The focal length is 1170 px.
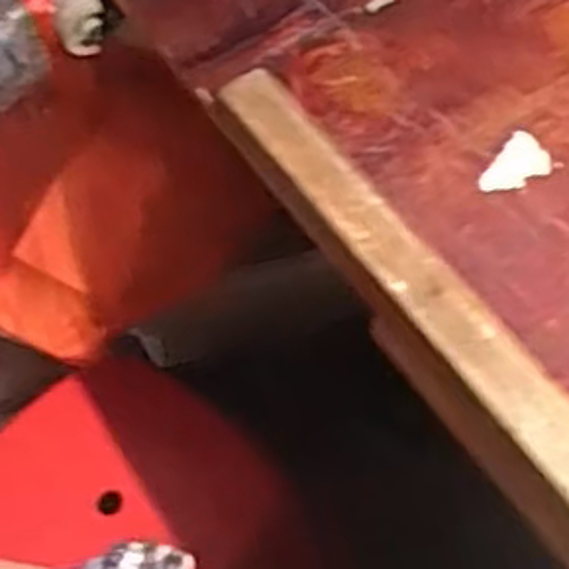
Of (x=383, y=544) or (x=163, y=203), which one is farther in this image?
(x=383, y=544)

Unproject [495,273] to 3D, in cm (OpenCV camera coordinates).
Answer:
(10.9, -0.6, 60.8)

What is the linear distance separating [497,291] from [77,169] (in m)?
0.425

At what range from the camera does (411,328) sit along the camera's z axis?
0.577 metres

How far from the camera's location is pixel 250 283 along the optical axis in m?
1.225

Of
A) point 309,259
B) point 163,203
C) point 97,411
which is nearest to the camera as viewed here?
point 163,203

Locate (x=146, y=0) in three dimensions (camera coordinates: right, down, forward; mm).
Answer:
(-86, -177, 725)

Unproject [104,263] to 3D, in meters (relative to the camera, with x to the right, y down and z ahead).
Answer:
(-0.151, -0.017, 0.976)

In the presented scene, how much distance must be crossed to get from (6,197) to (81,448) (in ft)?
0.868

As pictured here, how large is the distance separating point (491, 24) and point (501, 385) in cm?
26.0

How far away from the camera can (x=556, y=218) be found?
62.2 centimetres

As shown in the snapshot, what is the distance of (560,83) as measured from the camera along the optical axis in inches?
26.69

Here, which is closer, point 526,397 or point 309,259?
point 526,397

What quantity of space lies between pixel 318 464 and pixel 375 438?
0.081 m

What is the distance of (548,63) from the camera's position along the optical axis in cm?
68.8

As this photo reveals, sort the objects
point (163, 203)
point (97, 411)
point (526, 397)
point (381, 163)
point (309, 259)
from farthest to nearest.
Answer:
point (309, 259)
point (97, 411)
point (163, 203)
point (381, 163)
point (526, 397)

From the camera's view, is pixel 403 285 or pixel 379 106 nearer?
pixel 403 285

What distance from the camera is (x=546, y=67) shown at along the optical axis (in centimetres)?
68.6

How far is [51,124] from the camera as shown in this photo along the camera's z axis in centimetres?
88.3

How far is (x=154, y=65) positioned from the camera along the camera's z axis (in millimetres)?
856

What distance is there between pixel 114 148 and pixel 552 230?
40.7cm

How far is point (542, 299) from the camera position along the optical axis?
596 mm

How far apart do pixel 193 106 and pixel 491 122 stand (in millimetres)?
300
